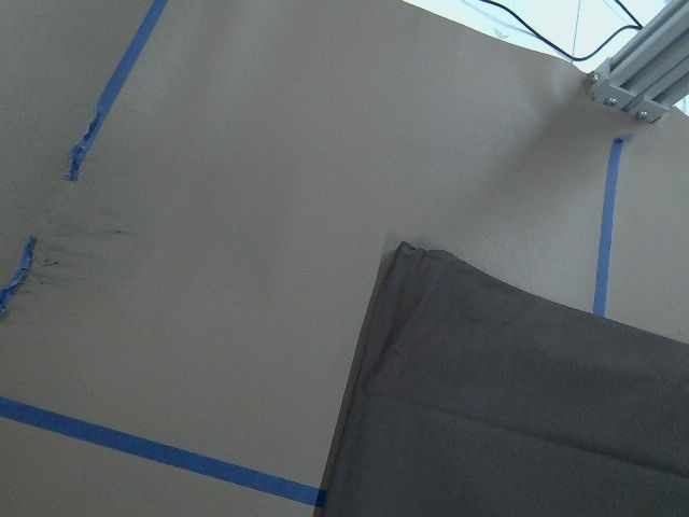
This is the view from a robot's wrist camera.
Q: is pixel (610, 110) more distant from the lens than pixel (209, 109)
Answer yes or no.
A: Yes.
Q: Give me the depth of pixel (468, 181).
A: 0.399 m or so.
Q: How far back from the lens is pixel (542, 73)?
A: 0.448 m from the camera.
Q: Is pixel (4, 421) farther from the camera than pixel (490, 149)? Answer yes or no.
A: No.
